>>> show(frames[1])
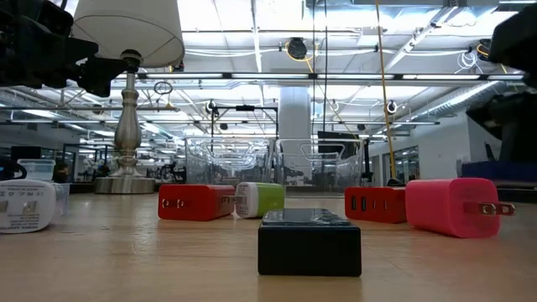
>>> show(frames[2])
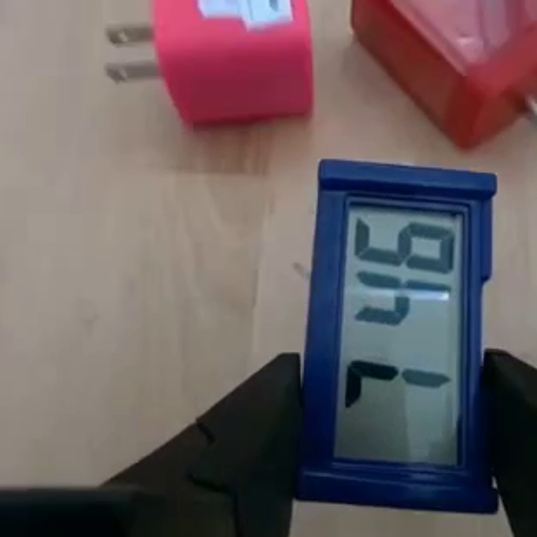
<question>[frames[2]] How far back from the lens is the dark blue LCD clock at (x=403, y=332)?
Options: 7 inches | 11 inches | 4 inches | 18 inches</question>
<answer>4 inches</answer>
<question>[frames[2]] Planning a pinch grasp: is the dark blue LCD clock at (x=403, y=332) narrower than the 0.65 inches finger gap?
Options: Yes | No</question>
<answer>No</answer>
